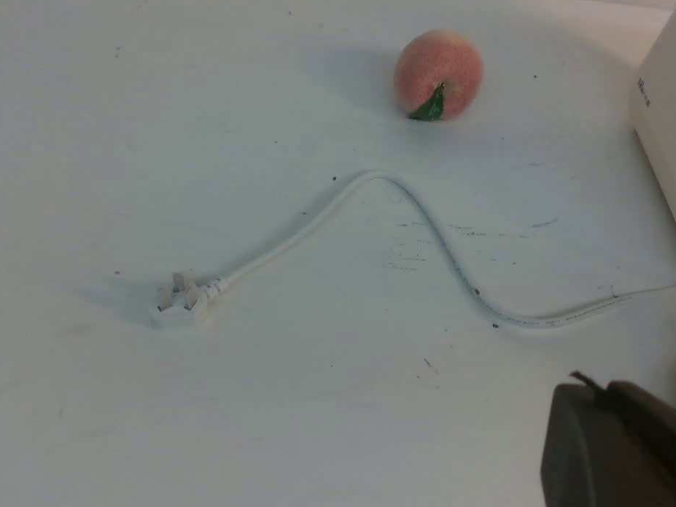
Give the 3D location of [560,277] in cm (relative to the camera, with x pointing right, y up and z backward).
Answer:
(17.4, -1.9, -51.6)

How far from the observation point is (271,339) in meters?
0.439

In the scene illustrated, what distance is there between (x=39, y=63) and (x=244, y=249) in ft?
0.852

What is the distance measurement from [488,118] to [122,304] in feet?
1.233

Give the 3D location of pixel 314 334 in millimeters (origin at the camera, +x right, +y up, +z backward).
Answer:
(-16, -55, -447)

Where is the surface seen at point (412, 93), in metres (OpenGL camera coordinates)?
(0.061, 0.131, -0.542)

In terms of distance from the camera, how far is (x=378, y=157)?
1.858ft

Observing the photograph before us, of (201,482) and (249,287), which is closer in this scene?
(201,482)

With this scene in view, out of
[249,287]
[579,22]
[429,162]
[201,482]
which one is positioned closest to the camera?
[201,482]

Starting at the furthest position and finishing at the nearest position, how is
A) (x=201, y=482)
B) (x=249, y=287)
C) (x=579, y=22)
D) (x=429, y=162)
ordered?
(x=579, y=22)
(x=429, y=162)
(x=249, y=287)
(x=201, y=482)

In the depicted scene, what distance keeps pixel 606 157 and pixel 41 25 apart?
529mm

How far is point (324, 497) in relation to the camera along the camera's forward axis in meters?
0.380

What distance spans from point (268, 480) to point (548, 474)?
0.958 ft

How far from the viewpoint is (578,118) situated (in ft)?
2.118

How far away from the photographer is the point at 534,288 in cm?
50.4

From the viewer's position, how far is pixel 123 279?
0.450m

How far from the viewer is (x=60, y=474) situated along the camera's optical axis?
36.4cm

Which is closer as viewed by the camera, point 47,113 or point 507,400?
point 507,400

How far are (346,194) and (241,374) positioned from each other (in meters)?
0.178

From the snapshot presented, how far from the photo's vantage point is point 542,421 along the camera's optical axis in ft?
1.426

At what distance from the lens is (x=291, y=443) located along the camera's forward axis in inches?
15.61

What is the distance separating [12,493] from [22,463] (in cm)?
1.7

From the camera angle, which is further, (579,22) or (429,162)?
(579,22)
